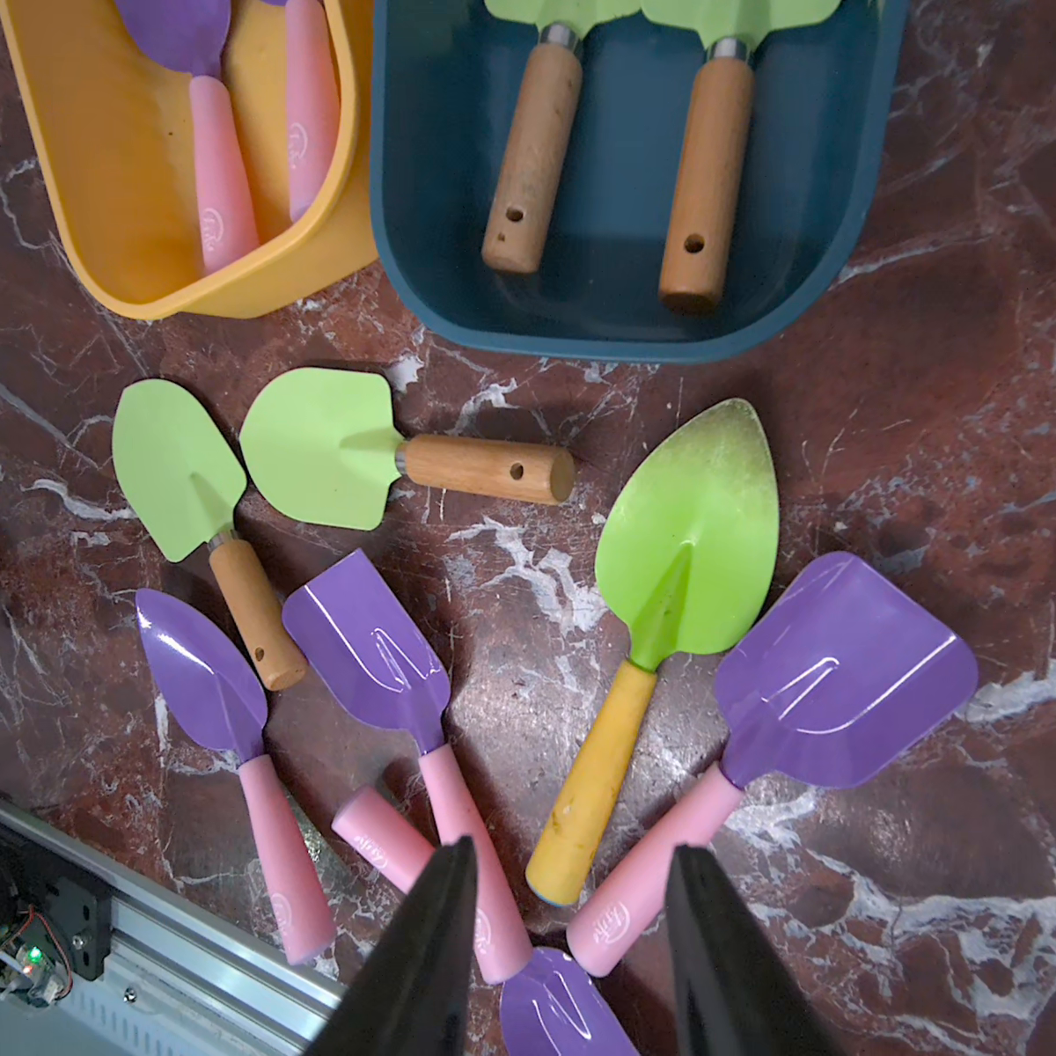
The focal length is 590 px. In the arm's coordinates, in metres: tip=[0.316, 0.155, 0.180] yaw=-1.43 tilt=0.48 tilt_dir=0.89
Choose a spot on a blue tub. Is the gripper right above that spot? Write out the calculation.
Blue tub: pixel (584, 310)
Where the gripper would land: (705, 614)
Offset right in the image: about -0.055 m
Offset up in the image: about 0.120 m
Image right, in the arm's axes = (cos(yaw), sin(yaw)) = (cos(-1.43), sin(-1.43)) = (0.140, -0.990)
Image up, in the arm's axes = (-sin(yaw), cos(yaw)) = (0.990, 0.140)
Move = offset right * image right + offset up * image up = -0.055 * (0.140, -0.990) + 0.120 * (0.990, 0.140) = (0.111, 0.071) m
Target = tip + move = (0.316, 0.155) + (0.111, 0.071) = (0.427, 0.226) m
Distance to move = sqrt(0.111^2 + 0.071^2) = 0.132 m
Lined up (within 0.02 m)? 0.132 >= 0.02, so no
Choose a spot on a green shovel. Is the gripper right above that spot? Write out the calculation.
Green shovel: pixel (685, 566)
Where the gripper would land: (705, 614)
Offset right in the image: about -0.009 m
Offset up in the image: about 0.019 m
Image right, in the arm's axes = (cos(yaw), sin(yaw)) = (cos(-1.43), sin(-1.43)) = (0.140, -0.990)
Image up, in the arm's axes = (-sin(yaw), cos(yaw)) = (0.990, 0.140)
Move = offset right * image right + offset up * image up = -0.009 * (0.140, -0.990) + 0.019 * (0.990, 0.140) = (0.018, 0.012) m
Target = tip + move = (0.316, 0.155) + (0.018, 0.012) = (0.334, 0.167) m
Distance to move = sqrt(0.018^2 + 0.012^2) = 0.022 m
Lined up (within 0.02 m)? 0.022 >= 0.02, so no
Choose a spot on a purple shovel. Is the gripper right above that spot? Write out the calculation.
Purple shovel: pixel (203, 676)
Where the gripper would land: (705, 614)
Offset right in the image: about -0.287 m
Offset up in the image: about -0.059 m
Image right, in the arm's axes = (cos(yaw), sin(yaw)) = (cos(-1.43), sin(-1.43)) = (0.140, -0.990)
Image up, in the arm's axes = (-sin(yaw), cos(yaw)) = (0.990, 0.140)
Move = offset right * image right + offset up * image up = -0.287 * (0.140, -0.990) + (-0.059) * (0.990, 0.140) = (-0.099, 0.276) m
Target = tip + move = (0.316, 0.155) + (-0.099, 0.276) = (0.217, 0.431) m
Distance to move = sqrt((-0.099)^2 + 0.276^2) = 0.293 m
Lined up (within 0.02 m)? 0.293 >= 0.02, so no
